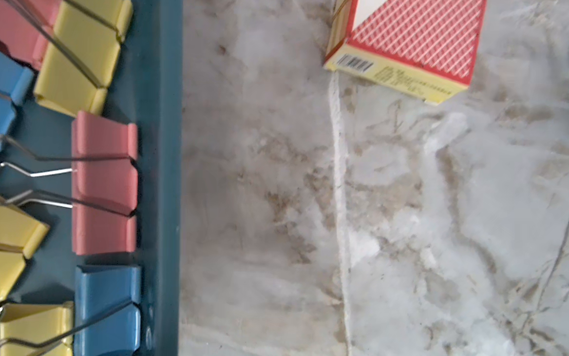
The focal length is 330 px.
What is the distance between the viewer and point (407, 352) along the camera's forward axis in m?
0.179

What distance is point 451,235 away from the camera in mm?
193

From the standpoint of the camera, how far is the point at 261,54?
0.537ft

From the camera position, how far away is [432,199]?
0.191 m

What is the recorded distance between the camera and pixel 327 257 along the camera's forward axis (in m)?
0.167

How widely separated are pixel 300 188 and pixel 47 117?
0.118 metres

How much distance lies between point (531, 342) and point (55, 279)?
0.249m

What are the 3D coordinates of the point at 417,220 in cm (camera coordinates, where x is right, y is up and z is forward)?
(6.5, -2.2, 18.7)

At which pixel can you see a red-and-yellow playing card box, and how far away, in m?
(418,13), 0.170 m

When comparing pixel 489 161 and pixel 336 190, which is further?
pixel 489 161

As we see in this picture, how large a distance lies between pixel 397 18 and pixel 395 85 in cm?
2.8

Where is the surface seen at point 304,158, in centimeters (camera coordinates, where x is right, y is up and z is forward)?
(0.8, 0.8, 16.7)

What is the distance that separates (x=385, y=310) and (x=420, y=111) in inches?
3.81

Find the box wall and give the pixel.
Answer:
(162,114)

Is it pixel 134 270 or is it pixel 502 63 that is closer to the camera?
pixel 134 270

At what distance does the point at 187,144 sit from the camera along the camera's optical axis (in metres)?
0.147

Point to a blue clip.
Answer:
[107, 327]

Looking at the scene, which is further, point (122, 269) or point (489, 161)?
point (489, 161)

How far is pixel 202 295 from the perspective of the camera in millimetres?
143

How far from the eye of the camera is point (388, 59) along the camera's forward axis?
0.537ft
